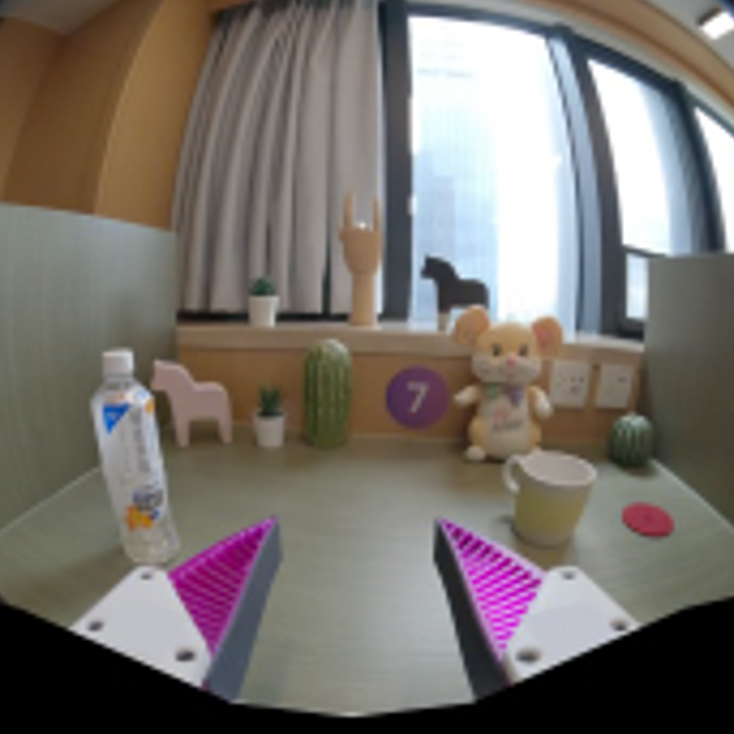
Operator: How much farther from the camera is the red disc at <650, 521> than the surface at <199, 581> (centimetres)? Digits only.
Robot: 26.9
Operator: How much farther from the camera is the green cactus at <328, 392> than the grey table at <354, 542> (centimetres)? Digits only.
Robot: 24.0
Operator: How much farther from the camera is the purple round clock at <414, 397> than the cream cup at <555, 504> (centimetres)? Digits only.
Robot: 35.2
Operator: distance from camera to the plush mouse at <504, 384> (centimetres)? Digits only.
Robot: 59.4
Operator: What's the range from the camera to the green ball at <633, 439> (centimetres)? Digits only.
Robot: 53.1
